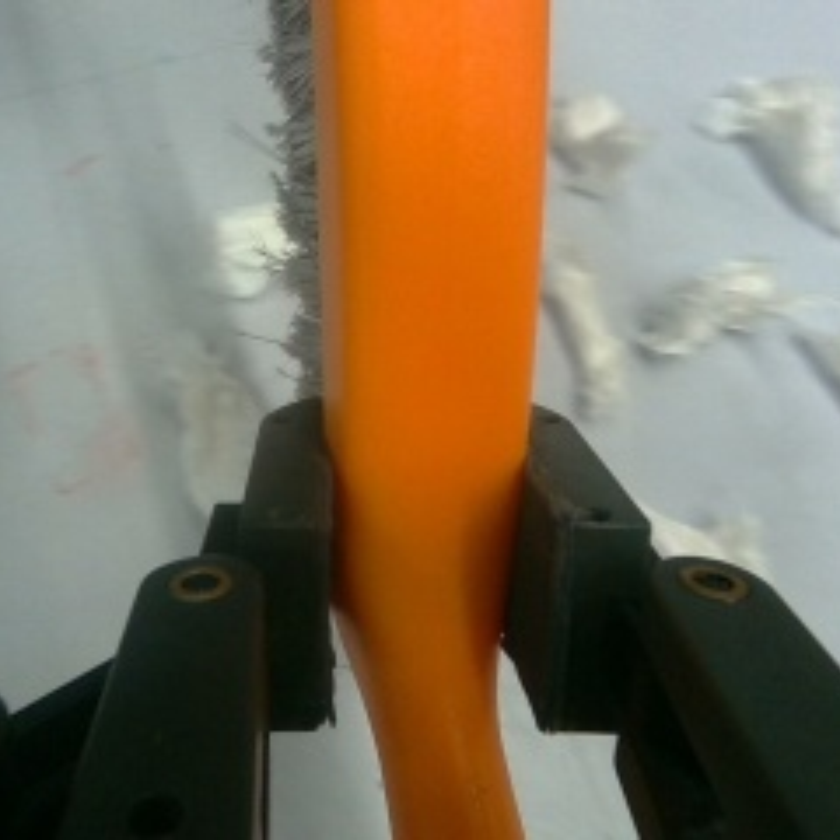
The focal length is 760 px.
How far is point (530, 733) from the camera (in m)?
0.186
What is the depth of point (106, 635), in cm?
19.6
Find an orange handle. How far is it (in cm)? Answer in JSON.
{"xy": [432, 68], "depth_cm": 7.3}
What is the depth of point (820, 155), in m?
0.245
